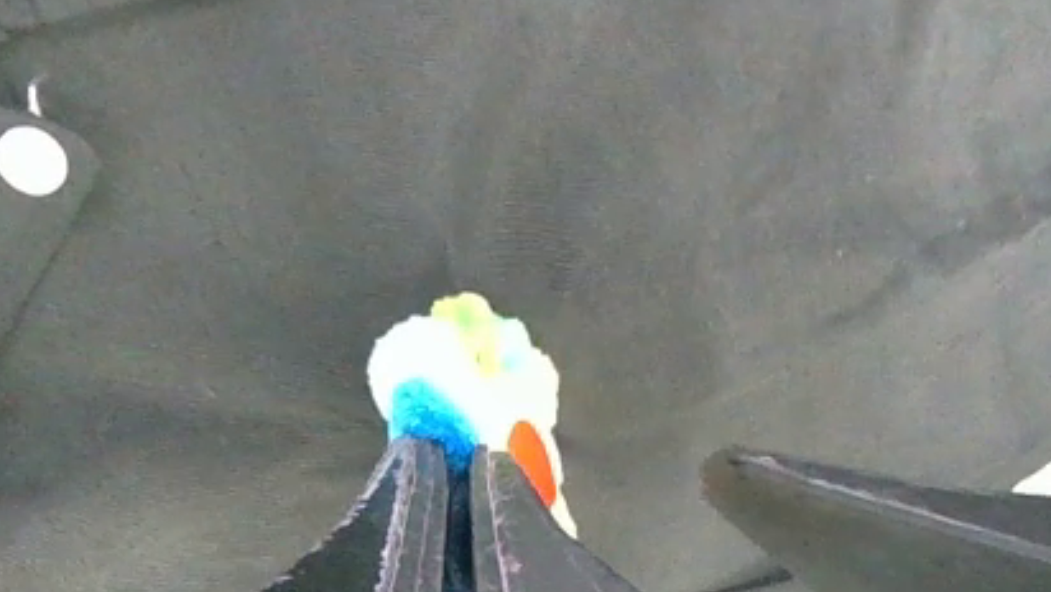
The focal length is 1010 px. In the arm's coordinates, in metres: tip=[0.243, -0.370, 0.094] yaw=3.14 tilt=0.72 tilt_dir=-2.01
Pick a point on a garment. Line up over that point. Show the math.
Garment: pixel (822, 72)
Going straight down, the gripper lands at: (342, 363)
Error right in the picture ≈ 0.120 m
Error up in the picture ≈ 0.060 m
Picture right, in the arm's axes = (cos(yaw), sin(yaw)) = (cos(3.14), sin(3.14)) = (-1.000, 0.002)
Picture up, in the arm's axes = (-sin(yaw), cos(yaw)) = (-0.002, -1.000)
Move = error right × picture right + error up × picture up = 0.120 × (-1.000, 0.002) + 0.060 × (-0.002, -1.000) = (-0.120, -0.060) m
Goal = tip + move = (0.243, -0.370) + (-0.120, -0.060) = (0.123, -0.430) m
Distance to move = √((-0.120)² + (-0.060)²) = 0.134 m
Lined up before the move (within 0.02 m)? 0.134 ≥ 0.02, so no
